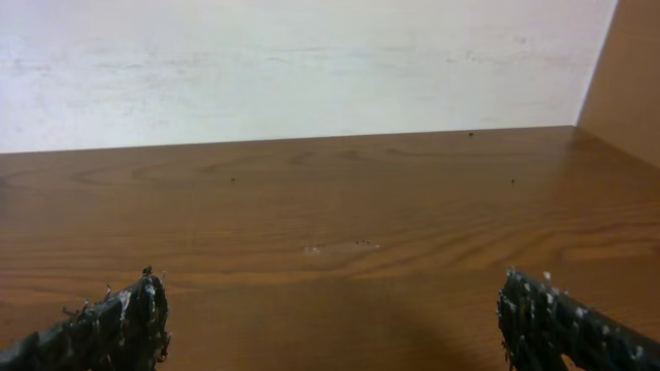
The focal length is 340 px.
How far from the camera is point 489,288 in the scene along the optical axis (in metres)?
0.312

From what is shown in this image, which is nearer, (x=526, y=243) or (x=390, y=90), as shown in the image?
(x=526, y=243)

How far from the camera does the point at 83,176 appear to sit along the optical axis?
1.650 feet

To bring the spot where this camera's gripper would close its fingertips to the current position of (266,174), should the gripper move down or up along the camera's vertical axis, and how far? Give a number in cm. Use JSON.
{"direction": "up", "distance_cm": 4.8}

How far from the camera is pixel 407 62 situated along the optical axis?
0.572 m

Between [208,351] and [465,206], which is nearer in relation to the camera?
[208,351]

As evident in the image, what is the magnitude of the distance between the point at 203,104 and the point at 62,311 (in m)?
0.375

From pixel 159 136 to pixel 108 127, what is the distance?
3.28 inches

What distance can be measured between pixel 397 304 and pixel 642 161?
519mm

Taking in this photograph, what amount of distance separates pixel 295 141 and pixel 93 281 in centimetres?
37.7

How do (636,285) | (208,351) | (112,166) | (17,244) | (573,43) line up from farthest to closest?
(573,43), (112,166), (17,244), (636,285), (208,351)

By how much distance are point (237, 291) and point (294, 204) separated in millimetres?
149

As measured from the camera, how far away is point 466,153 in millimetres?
560

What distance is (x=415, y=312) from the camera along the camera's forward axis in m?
0.289

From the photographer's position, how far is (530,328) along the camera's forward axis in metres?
0.076

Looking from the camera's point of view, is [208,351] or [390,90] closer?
[208,351]

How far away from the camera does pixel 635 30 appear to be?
0.530 m

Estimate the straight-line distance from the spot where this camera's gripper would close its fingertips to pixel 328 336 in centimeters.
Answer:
19.7

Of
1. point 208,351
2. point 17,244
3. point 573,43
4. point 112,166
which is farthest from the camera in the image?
point 573,43

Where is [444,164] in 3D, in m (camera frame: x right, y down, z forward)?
(0.186, -0.031, 0.528)

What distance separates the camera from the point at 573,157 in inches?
21.46

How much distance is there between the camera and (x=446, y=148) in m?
0.578

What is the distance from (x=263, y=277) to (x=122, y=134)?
43.3 centimetres

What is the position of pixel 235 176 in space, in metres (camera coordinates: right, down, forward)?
(-0.136, -0.010, 0.499)

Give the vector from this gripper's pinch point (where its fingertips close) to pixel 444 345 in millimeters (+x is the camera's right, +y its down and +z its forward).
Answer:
(93, 93, 167)

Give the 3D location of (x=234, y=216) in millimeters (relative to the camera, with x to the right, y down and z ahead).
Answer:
(-114, 41, 414)

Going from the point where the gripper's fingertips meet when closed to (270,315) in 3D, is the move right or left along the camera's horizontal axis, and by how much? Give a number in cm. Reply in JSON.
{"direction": "left", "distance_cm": 4.8}
